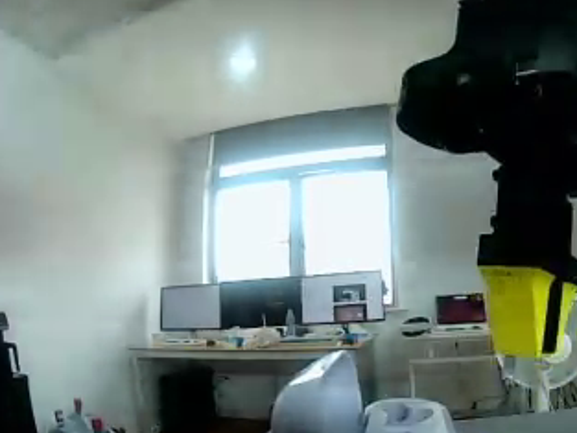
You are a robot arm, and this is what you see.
**Next: depth of point x=172, y=164 minus depth of point x=282, y=312. Reply in plain English.**
The extra depth of point x=172, y=164 over point x=282, y=312 is 0.82 m.

**Do you think point x=183, y=152 or point x=161, y=338 is closer to the camera? Reply in plain English.**
In this photo, of point x=183, y=152 and point x=161, y=338, the one closer to the camera is point x=161, y=338.

**Quick one: depth of point x=144, y=93? Reply in plain English.**
Along the camera's viewing axis, point x=144, y=93 is 2.72 m out.

**Distance of point x=161, y=338 relative to point x=144, y=93? Reply in plain English.**
From point x=144, y=93 to point x=161, y=338 it is 1.85 m.

**Estimate how far from the lens point x=227, y=220 is. Reply in plain English.**
Judging by eye, point x=227, y=220 is 3.43 m from the camera.

